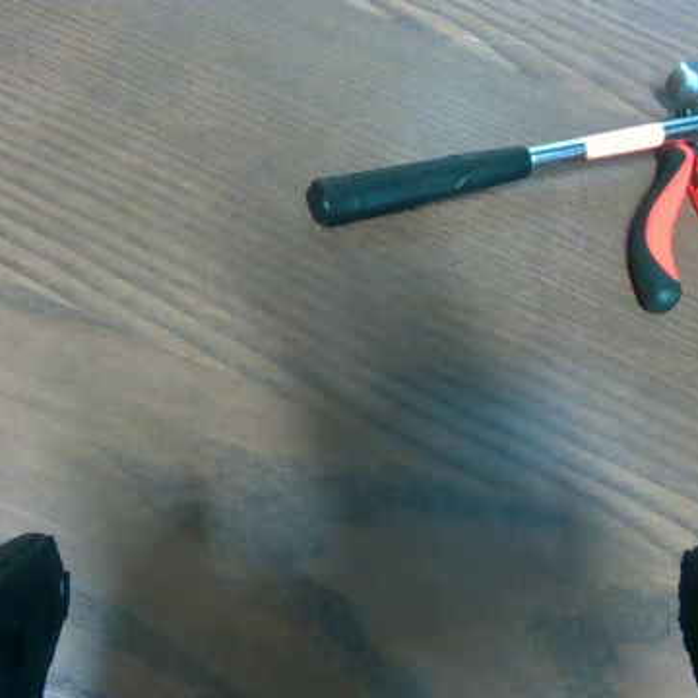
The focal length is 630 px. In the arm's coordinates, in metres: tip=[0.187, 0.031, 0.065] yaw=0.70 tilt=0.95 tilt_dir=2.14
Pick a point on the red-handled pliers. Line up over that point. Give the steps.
Red-handled pliers: at (687, 165)
Spot straight below the gripper: (318, 616)
Offset right in the image ~ 0.135 m
Offset up in the image ~ 0.165 m
Image right, in the arm's axes = (cos(yaw), sin(yaw)) = (cos(0.70), sin(0.70)) = (0.765, 0.644)
Image up, in the arm's axes = (-sin(yaw), cos(yaw)) = (-0.644, 0.765)
Move = offset right * image right + offset up * image up = 0.135 * (0.765, 0.644) + 0.165 * (-0.644, 0.765) = (-0.003, 0.213) m
Target = tip + move = (0.187, 0.031) + (-0.003, 0.213) = (0.184, 0.244) m
Length of the move = sqrt((-0.003)**2 + 0.213**2) = 0.213 m
Lined up before the move (within 0.02 m)? 0.213 >= 0.02, so no
